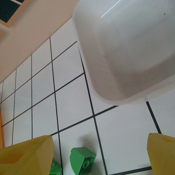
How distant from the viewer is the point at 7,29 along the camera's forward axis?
1.361ft

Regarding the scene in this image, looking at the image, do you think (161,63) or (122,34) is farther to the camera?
(122,34)

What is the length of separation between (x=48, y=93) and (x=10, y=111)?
20.6 centimetres

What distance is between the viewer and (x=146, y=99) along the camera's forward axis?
213 millimetres

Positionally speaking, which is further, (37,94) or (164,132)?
(37,94)

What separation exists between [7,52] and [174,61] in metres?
0.485

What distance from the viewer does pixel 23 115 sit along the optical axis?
43.1 centimetres

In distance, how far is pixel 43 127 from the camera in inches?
13.94

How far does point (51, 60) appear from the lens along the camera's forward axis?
416mm

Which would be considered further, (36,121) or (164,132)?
(36,121)

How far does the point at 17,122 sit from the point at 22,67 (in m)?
0.197

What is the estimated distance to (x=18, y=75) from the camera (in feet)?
1.733

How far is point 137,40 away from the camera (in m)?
0.253

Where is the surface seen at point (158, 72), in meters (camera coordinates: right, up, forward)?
(0.109, 0.023, 0.213)

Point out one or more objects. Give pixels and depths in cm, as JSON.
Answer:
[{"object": "white tub", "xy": [144, 43], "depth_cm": 24.2}]

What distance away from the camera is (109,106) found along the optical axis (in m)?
0.252

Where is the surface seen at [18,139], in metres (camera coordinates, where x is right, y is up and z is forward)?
(-0.193, -0.147, 0.411)

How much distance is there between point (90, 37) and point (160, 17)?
0.449 feet
